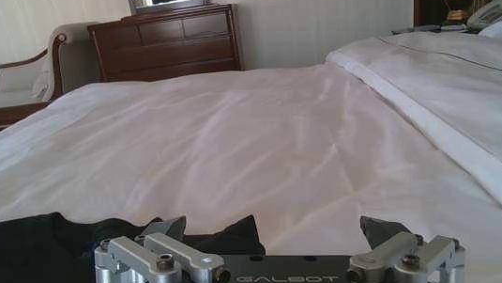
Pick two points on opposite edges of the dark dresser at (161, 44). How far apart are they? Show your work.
Physical span ≈ 112.0 cm
Edges: (98, 53), (236, 35)
Span in the image = √((236 − 98)² + (53 − 35)²) = 139 px
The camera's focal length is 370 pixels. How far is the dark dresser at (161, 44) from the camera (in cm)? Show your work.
Depth = focal length × physical span / span in the image = 370 × 112.0 / 139 = 298.1 cm
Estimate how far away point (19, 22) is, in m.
3.312
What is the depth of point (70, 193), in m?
0.580
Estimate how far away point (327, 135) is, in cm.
66.7
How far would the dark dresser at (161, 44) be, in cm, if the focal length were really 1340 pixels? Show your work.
Depth = focal length × physical span / span in the image = 1340 × 112.0 / 139 = 1079.7 cm
